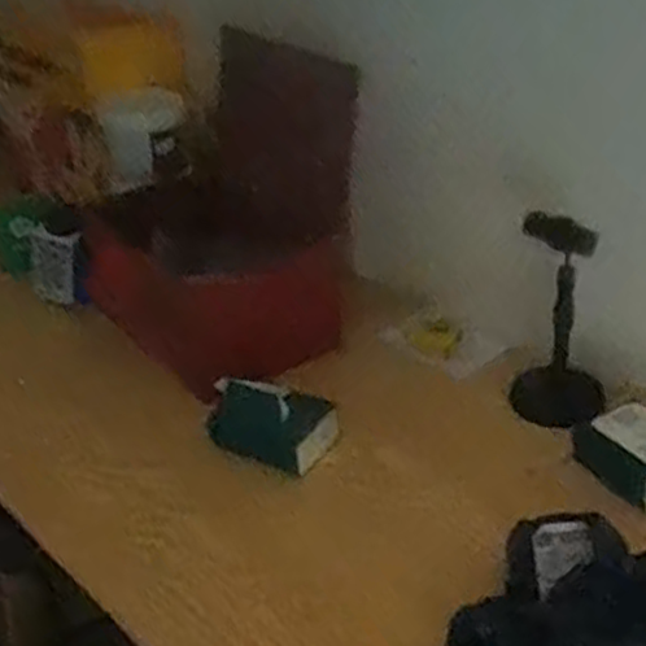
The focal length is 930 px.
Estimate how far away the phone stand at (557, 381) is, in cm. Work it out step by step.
Endpoints: (572, 218), (553, 427)
Physical span ~ 22.6 cm
Span in the image = sqrt((572 - 553)**2 + (427 - 218)**2) = 210 px
Distance from the camera = focal length * physical span / span in the image = 930 * 22.6 / 210 = 100.1 cm
